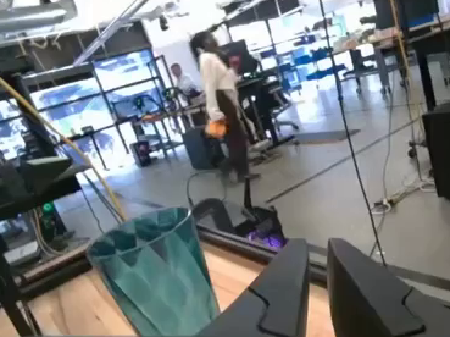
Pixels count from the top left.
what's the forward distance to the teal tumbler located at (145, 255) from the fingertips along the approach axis 167 millimetres
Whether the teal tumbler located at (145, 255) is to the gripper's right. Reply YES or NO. NO
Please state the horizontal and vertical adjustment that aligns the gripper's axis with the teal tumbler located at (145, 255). left: 117 millimetres and down: 101 millimetres
